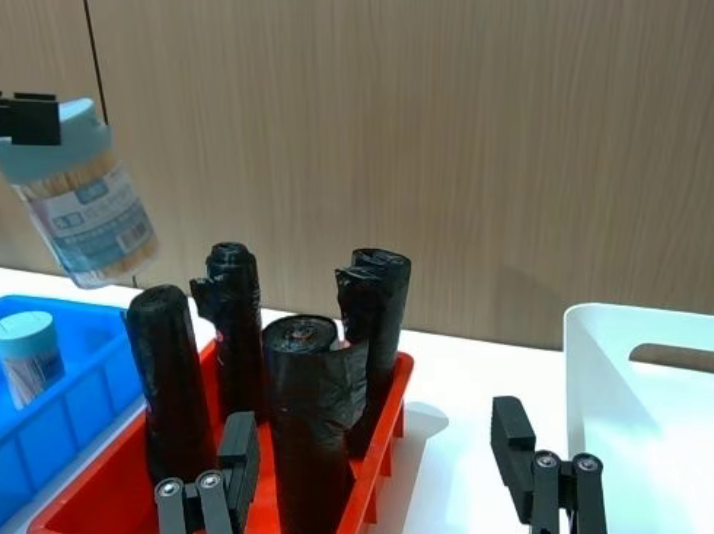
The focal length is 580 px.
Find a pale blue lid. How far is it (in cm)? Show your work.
Position in the image: (83, 133)
Opposite edges: (4, 176), (97, 118)
Apparent span = sqrt((97 - 4)^2 + (176 - 118)^2) = 110 px
Physical span: about 4.7 cm
Distance = focal length * physical span / apparent span = 580 * 4.7 / 110 = 24.8 cm
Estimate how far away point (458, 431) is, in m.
0.497
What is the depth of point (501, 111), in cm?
54.6
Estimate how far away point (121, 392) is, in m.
0.517
